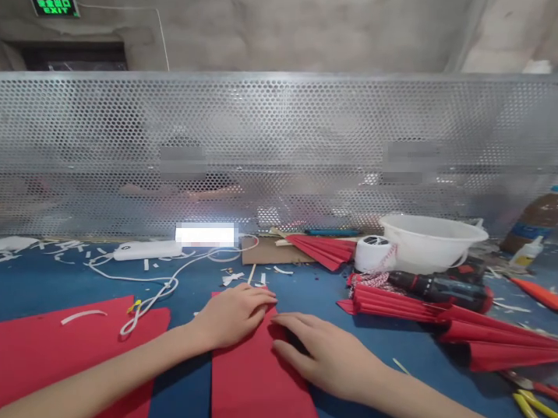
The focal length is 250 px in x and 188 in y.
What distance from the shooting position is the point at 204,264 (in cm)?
52.5

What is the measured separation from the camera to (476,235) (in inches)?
19.45

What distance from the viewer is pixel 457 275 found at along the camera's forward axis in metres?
0.478

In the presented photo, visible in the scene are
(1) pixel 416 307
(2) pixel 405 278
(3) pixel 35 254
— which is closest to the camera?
(1) pixel 416 307

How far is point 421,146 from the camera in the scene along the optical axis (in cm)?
161.1

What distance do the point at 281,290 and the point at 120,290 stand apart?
0.994 feet

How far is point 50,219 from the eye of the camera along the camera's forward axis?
0.749 m

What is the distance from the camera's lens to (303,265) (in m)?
0.545

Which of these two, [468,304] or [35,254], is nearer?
[468,304]

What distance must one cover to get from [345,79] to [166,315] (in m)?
2.286

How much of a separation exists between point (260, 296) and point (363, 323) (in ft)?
0.552

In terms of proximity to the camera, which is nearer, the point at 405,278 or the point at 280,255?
the point at 405,278

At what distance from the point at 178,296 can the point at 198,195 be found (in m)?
0.760

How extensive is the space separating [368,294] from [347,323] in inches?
2.98

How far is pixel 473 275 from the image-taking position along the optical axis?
0.483 m

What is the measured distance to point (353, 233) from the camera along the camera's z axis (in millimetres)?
674

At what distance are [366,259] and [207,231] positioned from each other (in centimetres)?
37.9

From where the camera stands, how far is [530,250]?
1.914ft

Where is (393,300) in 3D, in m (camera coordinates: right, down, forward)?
(0.186, 0.200, 0.405)

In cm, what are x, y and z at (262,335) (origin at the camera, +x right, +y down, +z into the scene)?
(-2.3, 24.4, 33.5)

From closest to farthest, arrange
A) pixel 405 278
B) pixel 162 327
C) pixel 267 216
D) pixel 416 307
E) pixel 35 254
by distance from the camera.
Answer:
pixel 162 327
pixel 416 307
pixel 405 278
pixel 35 254
pixel 267 216

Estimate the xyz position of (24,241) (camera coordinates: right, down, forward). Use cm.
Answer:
(-69.8, 11.6, 60.0)

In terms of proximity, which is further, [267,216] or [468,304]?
[267,216]
